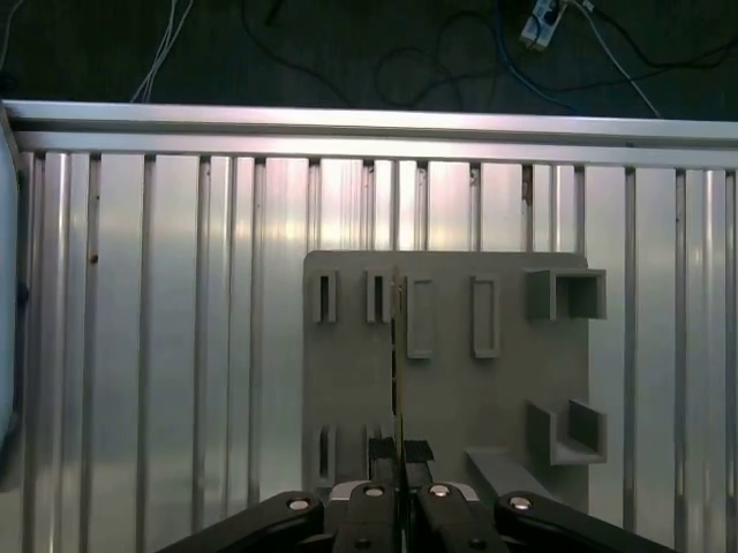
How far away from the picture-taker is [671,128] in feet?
1.129

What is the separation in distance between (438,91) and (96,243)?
1.027 meters

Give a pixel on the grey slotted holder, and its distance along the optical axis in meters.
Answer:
[461, 380], 0.327 meters

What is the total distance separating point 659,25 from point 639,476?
1330mm

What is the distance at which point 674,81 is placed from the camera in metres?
1.202

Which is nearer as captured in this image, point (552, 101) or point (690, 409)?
point (690, 409)

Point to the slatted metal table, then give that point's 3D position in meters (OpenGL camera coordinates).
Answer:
[173, 346], at (-0.140, -0.046, -0.329)

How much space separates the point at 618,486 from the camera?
1.103 feet

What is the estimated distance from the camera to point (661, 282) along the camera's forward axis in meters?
0.342

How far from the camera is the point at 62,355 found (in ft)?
1.067

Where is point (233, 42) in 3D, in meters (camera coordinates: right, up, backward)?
(-0.340, 0.615, -1.154)

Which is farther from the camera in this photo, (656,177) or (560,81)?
(560,81)

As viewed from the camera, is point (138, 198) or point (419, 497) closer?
point (419, 497)

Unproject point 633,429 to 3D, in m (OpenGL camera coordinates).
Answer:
(0.199, -0.109, -0.338)

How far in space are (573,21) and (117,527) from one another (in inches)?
55.97

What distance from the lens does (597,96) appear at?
118.9 centimetres

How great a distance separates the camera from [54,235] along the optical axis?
1.075 ft

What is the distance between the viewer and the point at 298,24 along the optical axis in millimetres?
1158

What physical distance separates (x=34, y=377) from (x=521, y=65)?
124.4 cm
